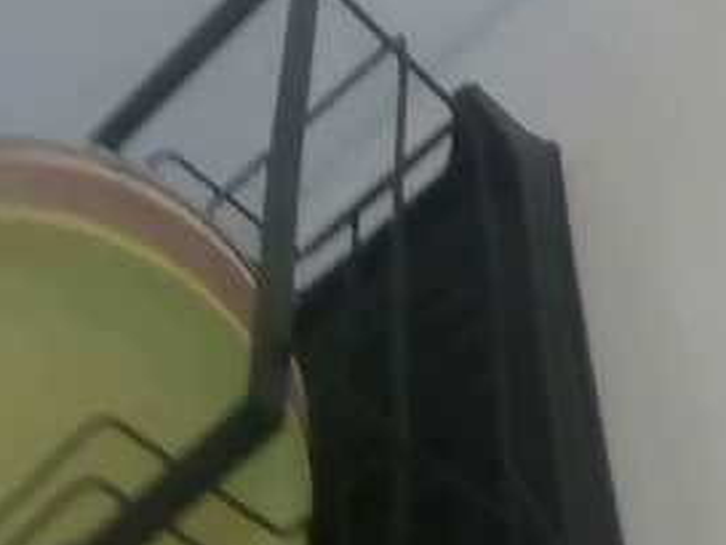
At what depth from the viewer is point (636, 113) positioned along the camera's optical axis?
2.069 feet

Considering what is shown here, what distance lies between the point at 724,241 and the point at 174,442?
0.188 metres

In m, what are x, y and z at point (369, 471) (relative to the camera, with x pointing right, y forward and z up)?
(0.002, 0.514, -0.064)

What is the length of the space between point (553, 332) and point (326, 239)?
20.5cm

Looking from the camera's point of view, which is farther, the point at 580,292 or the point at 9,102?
the point at 9,102

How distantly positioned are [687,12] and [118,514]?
354 millimetres

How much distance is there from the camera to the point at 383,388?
1.811 ft

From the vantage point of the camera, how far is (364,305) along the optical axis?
605 mm

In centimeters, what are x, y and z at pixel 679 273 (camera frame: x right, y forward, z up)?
(10.2, 53.2, -0.1)

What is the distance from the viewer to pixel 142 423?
0.527m

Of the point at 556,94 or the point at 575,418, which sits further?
the point at 556,94

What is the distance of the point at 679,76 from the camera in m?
0.625

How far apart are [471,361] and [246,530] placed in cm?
9.4

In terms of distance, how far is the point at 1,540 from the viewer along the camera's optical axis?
0.552 metres

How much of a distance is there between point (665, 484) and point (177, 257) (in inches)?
6.43

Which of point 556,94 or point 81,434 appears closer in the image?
point 81,434

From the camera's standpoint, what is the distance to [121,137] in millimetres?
701

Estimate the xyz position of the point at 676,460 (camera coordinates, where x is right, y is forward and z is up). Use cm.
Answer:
(9.0, 46.7, -5.4)

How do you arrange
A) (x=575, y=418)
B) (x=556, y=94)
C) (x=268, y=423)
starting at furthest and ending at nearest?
(x=556, y=94) > (x=575, y=418) > (x=268, y=423)

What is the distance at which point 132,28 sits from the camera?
789mm

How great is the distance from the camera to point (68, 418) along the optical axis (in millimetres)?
531

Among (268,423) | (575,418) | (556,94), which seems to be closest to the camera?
(268,423)

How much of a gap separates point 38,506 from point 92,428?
3.9cm
